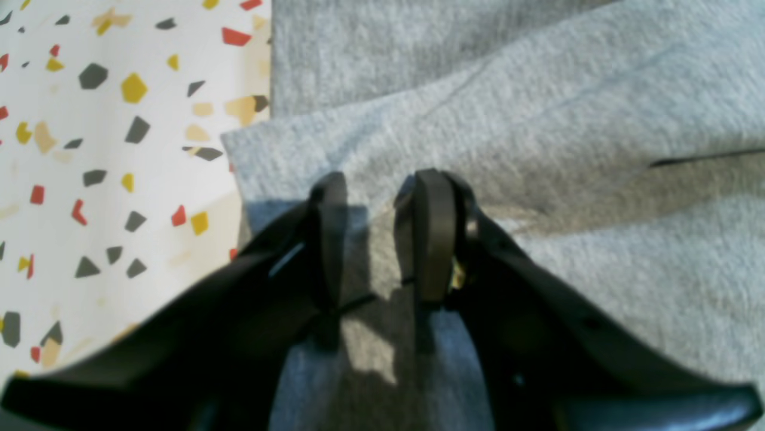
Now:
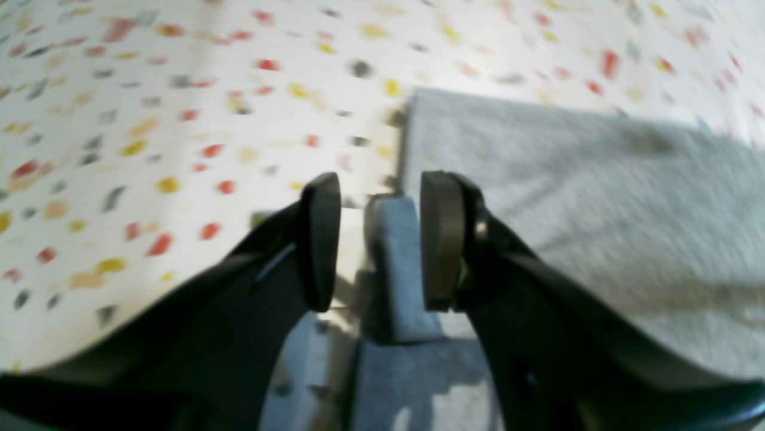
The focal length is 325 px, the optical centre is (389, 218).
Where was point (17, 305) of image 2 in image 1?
out of view
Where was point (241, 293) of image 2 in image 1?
on the gripper
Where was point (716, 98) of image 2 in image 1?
out of view
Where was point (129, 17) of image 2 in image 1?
out of view
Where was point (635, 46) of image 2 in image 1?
out of view
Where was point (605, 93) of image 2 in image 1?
out of view
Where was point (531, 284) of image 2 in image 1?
on the gripper
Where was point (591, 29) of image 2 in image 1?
out of view
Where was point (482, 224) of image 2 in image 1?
on the gripper
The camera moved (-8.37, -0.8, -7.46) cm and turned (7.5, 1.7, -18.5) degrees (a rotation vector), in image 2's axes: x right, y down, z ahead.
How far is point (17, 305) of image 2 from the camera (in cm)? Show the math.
Match in image 1: out of view, so can't triangulate
Depth ≈ 15.2 cm
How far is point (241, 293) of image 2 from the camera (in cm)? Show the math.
Match in image 1: it moves with the camera, so can't triangulate
Depth ≈ 6.8 cm
